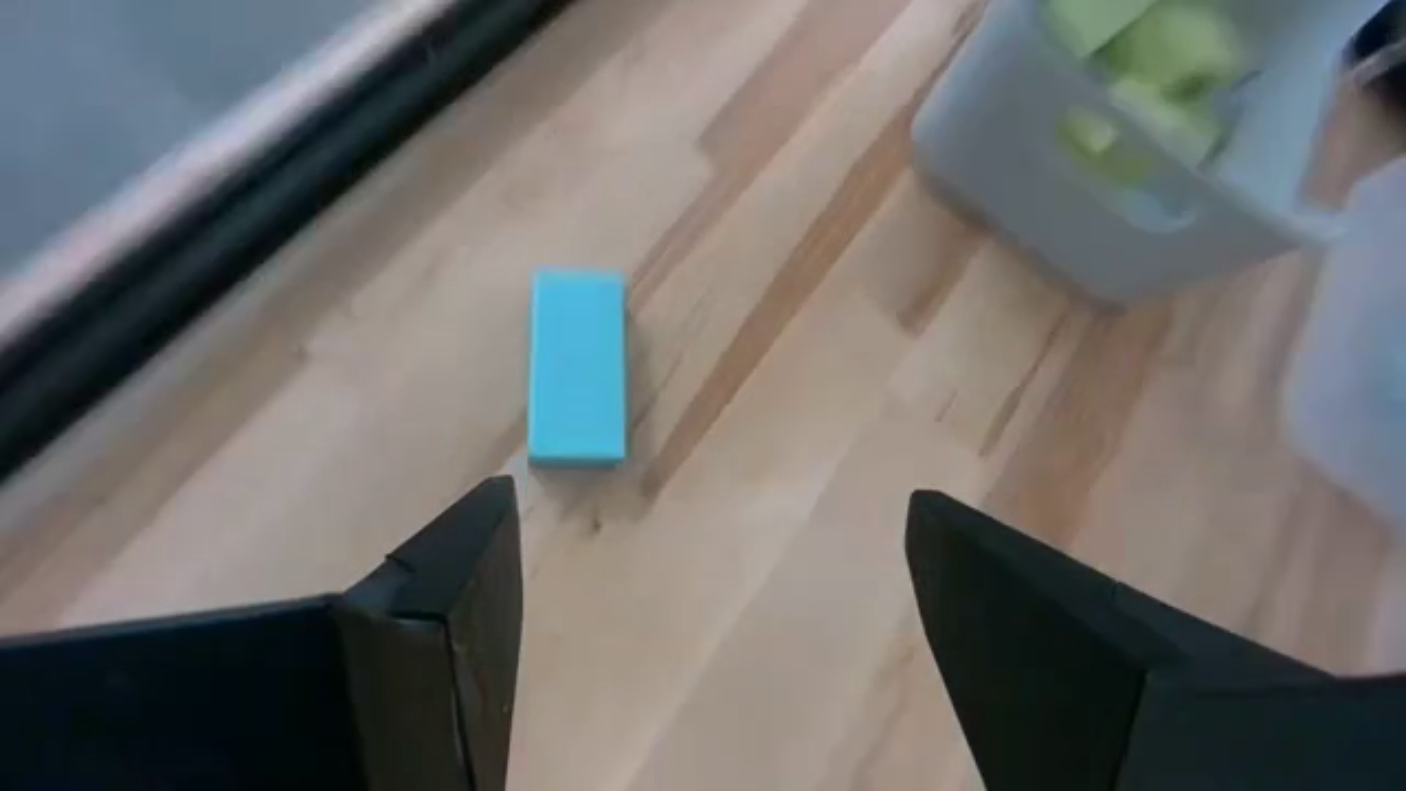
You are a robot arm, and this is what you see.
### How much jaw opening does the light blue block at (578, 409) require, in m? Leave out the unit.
0.029

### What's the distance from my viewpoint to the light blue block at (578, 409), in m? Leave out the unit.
0.215

